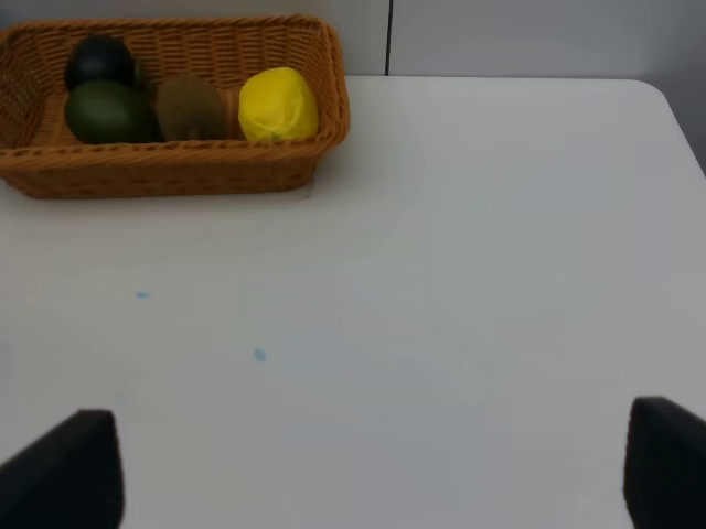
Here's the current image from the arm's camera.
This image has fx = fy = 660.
Tell me the sideways offset of the orange-tan basket at (45, 162) relative to the end effector.
[a] left 19.4 cm [b] right 19.4 cm
-> a
How far ahead of your fingertips is the orange-tan basket at (45, 162), counting only the way the gripper faces?
[a] 64.5 cm [b] 31.4 cm
-> b
What left-right shift would put the TCP in line with the lemon at (278, 101)?
[a] left 5.4 cm [b] right 5.4 cm
-> a
please estimate depth for the lemon at (278, 101)
[a] 14.1 cm [b] 25.6 cm [c] 46.4 cm [d] 84.2 cm
-> c
